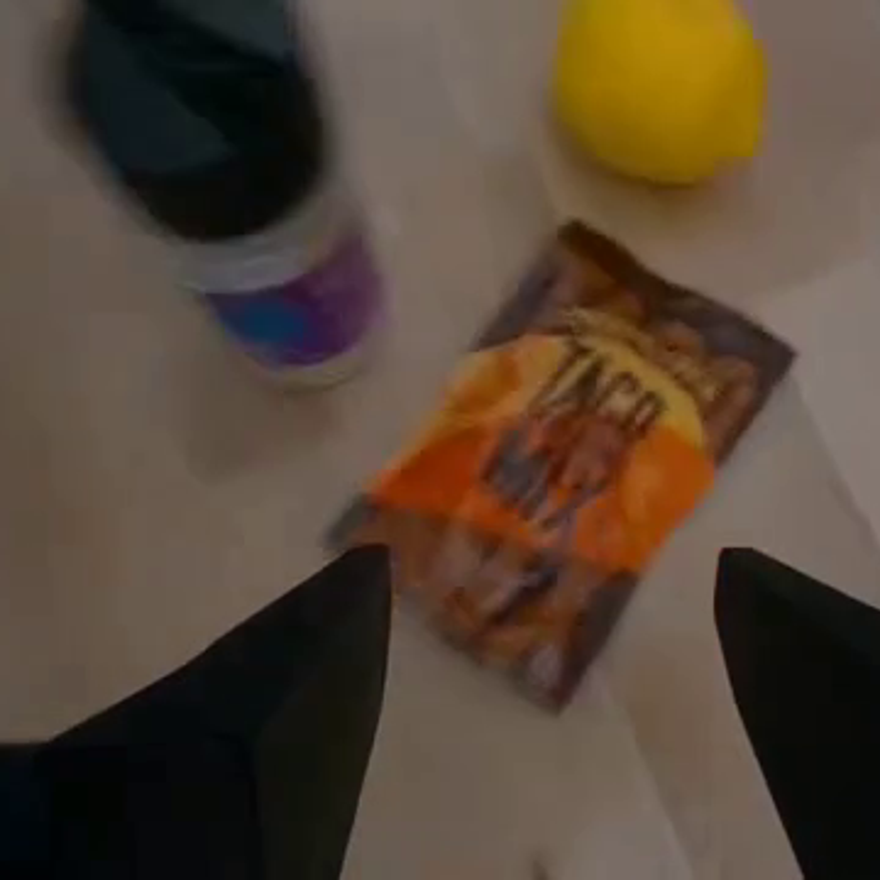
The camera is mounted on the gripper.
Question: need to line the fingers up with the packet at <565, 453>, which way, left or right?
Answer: Right

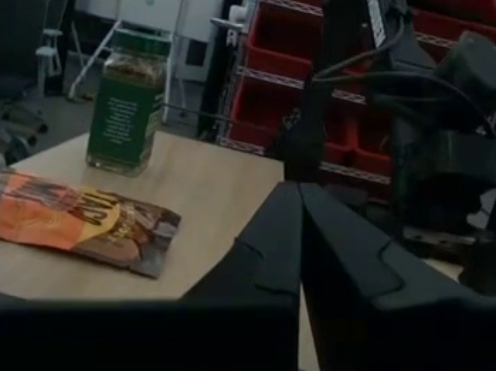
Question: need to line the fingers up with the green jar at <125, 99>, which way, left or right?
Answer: Left

